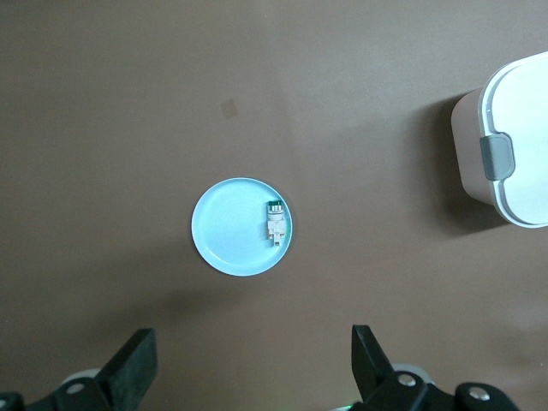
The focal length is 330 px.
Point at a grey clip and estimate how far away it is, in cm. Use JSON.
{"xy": [497, 157], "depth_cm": 45.6}
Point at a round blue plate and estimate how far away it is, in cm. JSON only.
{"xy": [231, 229], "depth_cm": 62.4}
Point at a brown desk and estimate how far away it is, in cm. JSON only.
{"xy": [128, 102], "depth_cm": 58.8}
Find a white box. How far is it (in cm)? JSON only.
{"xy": [513, 145], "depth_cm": 45.3}
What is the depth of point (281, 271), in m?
0.639
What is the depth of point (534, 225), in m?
0.473
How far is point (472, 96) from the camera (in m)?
0.522
